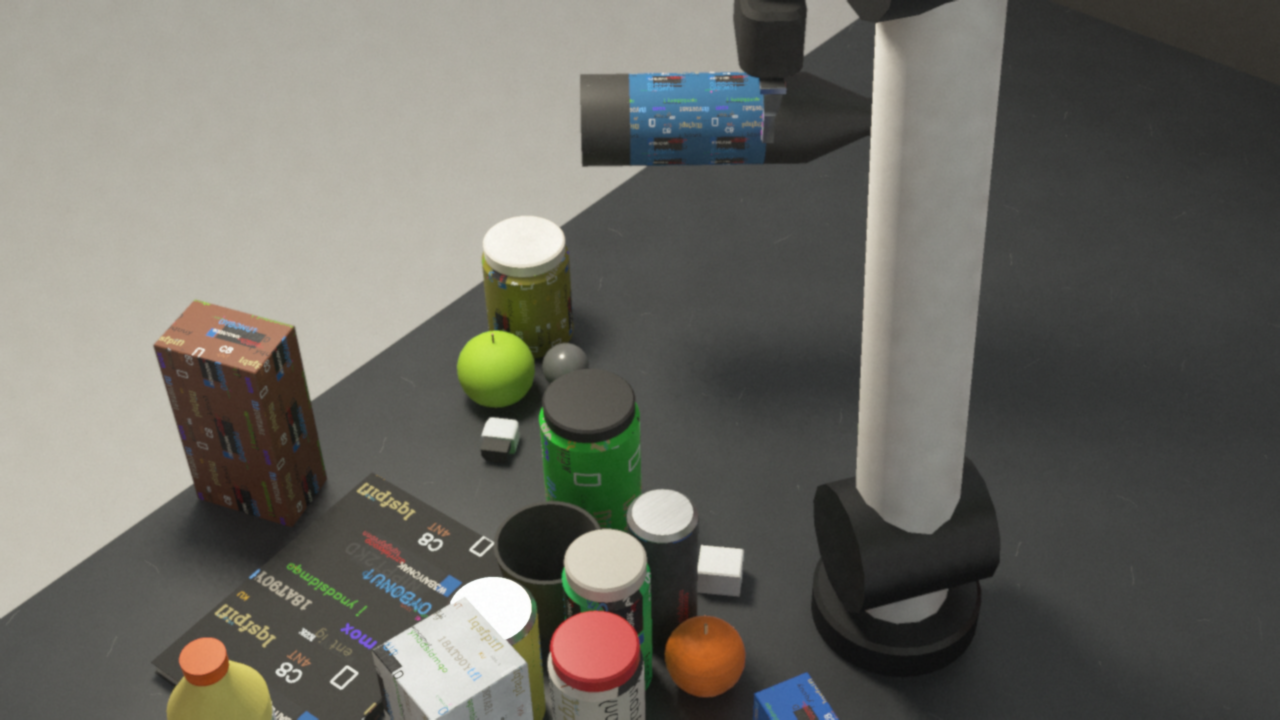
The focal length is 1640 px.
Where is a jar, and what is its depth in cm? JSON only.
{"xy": [592, 445], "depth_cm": 129.0}
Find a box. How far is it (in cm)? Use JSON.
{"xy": [242, 411], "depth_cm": 130.6}
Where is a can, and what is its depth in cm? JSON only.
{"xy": [668, 557], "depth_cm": 120.9}
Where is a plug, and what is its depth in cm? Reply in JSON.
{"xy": [499, 439], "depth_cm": 143.7}
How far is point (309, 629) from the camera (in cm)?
129.0
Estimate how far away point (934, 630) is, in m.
1.253
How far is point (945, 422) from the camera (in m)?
1.136
